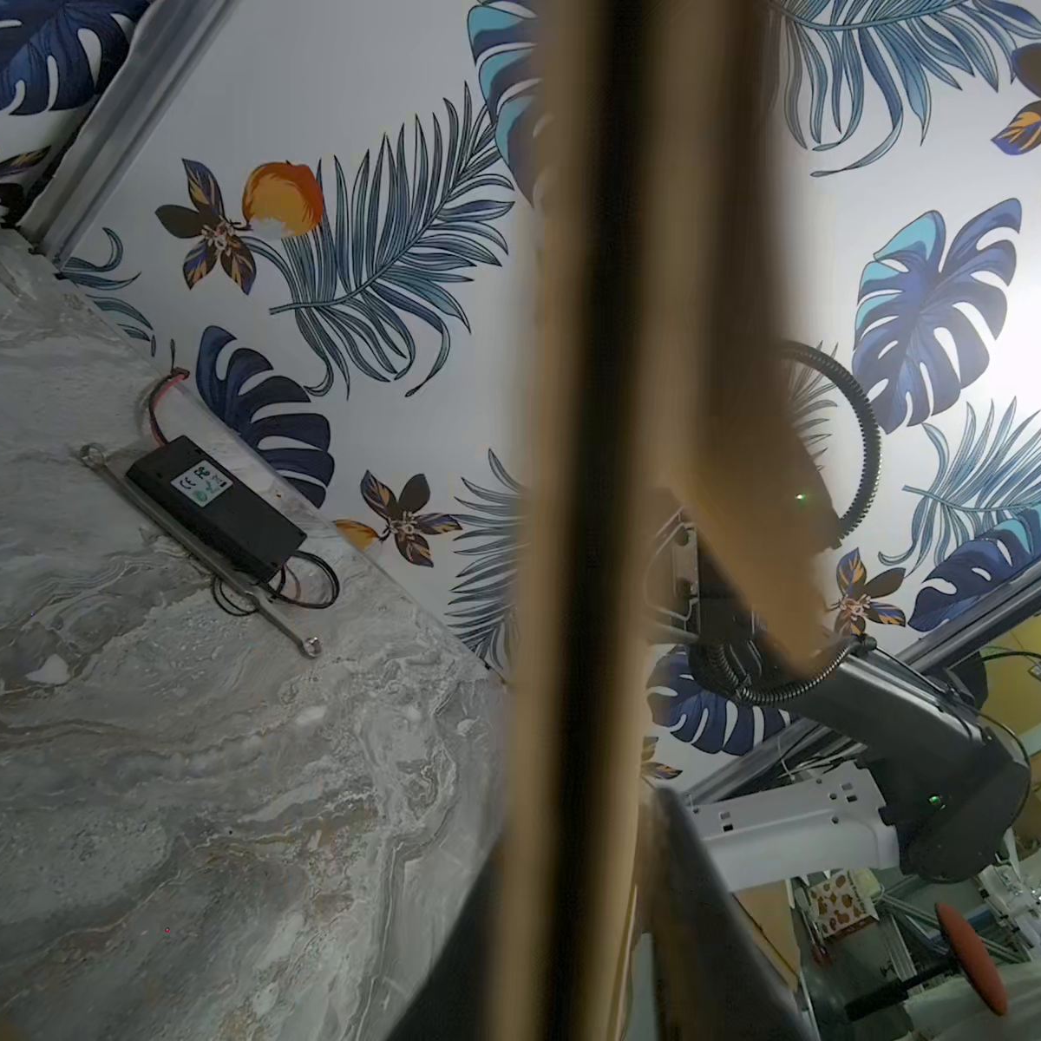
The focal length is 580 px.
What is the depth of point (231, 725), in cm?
44.1
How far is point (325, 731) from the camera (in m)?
0.50
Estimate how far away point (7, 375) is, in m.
0.47
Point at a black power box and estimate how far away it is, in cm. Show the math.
Position in the image: (177, 474)
Endpoints: (193, 533), (237, 479)
Span in the image = √((237 − 193)² + (533 − 479)²) = 70 px
Physical span ≈ 6.4 cm
Depth = focal length × physical span / span in the image = 580 × 6.4 / 70 = 53.0 cm
